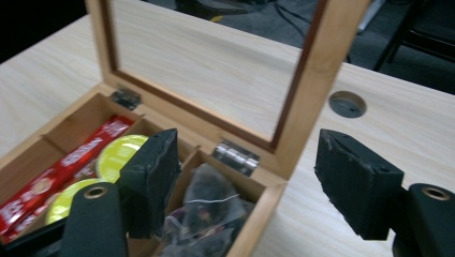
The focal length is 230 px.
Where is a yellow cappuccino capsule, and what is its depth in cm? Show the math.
Location: (117, 152)
Opposite edges: (100, 178), (132, 135)
Apparent size = √((132 − 100)² + (178 − 135)²) = 54 px
Physical size ≈ 4.5 cm
Distance from the camera = focal length × physical size ÷ apparent size = 230 × 4.5 ÷ 54 = 19.2 cm
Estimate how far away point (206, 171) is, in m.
0.184
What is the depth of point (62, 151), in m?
0.245
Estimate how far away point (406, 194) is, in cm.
6.2
